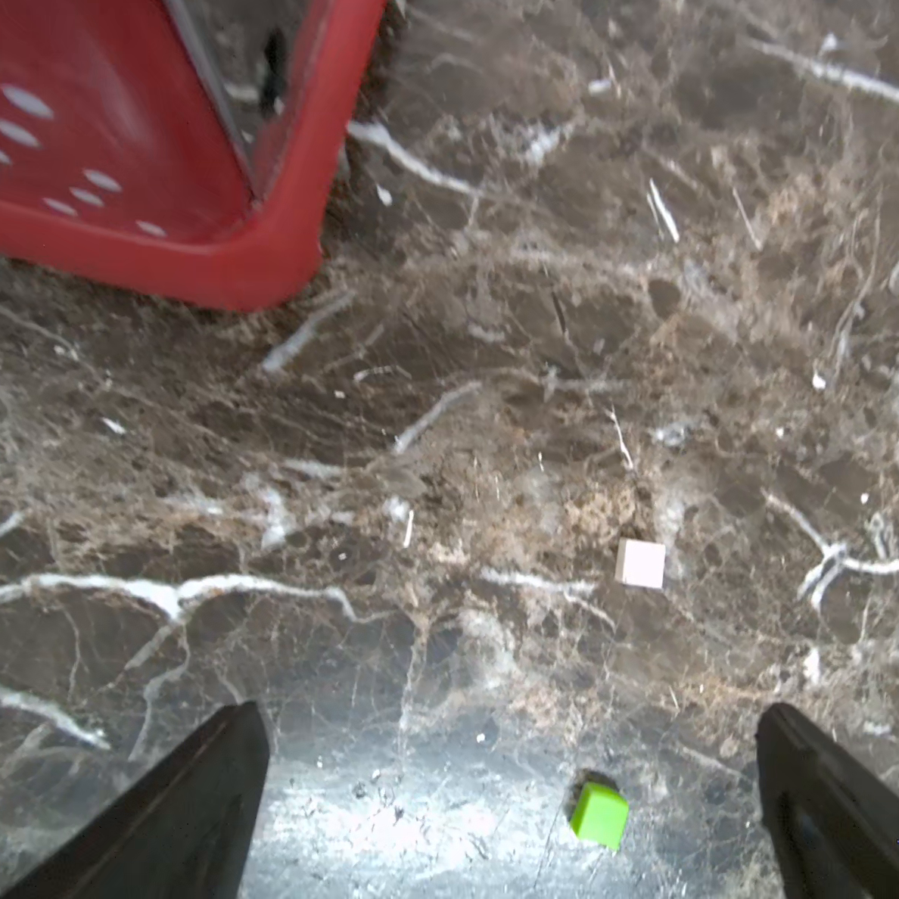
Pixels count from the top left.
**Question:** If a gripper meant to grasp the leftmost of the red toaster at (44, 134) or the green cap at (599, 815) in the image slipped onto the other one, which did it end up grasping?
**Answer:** The green cap.

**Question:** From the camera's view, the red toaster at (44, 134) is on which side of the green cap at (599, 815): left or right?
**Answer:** Left.

